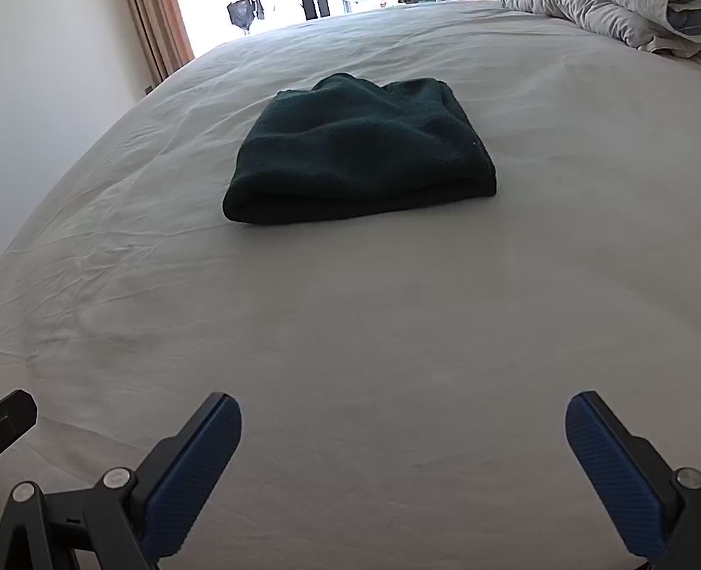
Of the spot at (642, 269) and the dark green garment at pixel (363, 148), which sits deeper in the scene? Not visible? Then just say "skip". dark green garment at pixel (363, 148)
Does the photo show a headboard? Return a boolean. false
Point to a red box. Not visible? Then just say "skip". skip
